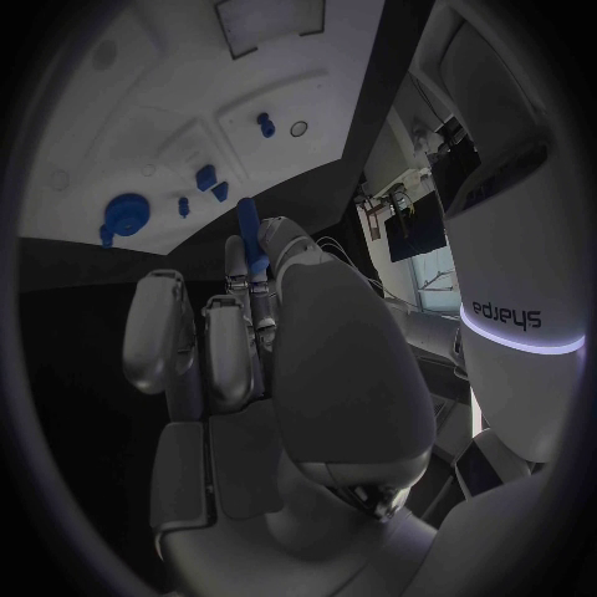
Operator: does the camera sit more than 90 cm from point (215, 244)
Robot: Nope.
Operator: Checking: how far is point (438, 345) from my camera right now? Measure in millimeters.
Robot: Maybe 356 mm.
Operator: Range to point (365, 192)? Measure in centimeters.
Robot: I'd estimate 166.3 cm.
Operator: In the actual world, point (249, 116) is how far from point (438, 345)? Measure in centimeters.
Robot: approx 56.0 cm
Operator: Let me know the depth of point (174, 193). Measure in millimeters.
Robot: Its depth is about 167 mm.
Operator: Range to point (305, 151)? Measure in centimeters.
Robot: Point (305, 151) sits about 21.0 cm away.
